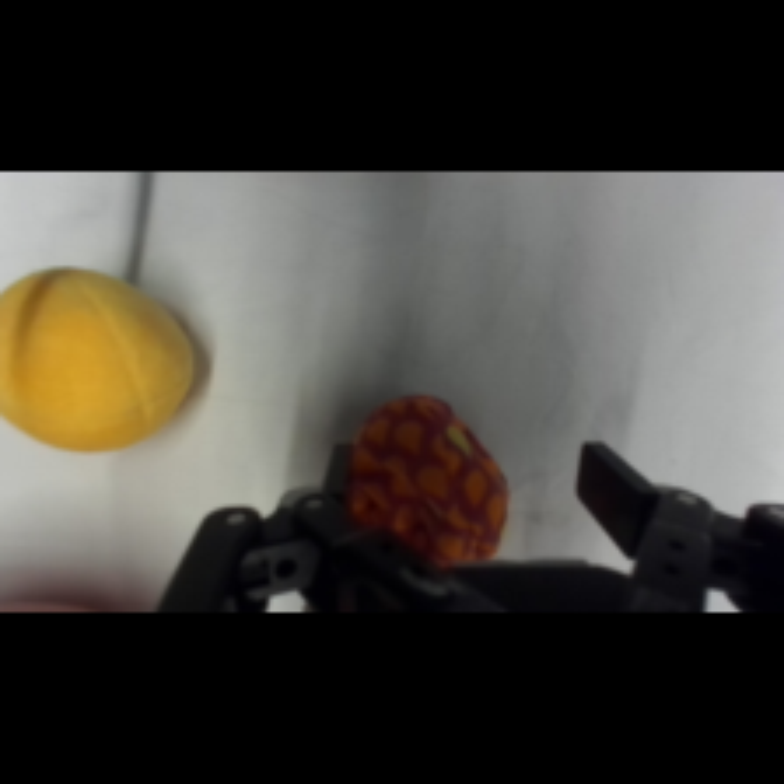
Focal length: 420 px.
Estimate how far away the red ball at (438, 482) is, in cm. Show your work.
True size ≈ 6.1 cm
Endpoints: (354, 440), (504, 515)
Size in pixels = √((504 - 354)² + (515 - 440)²) = 168 px
Distance = focal length · true size / size in pixels = 420 · 6.1 / 168 = 15.2 cm
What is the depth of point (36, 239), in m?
0.184
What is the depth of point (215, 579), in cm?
8.2
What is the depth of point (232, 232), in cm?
18.8
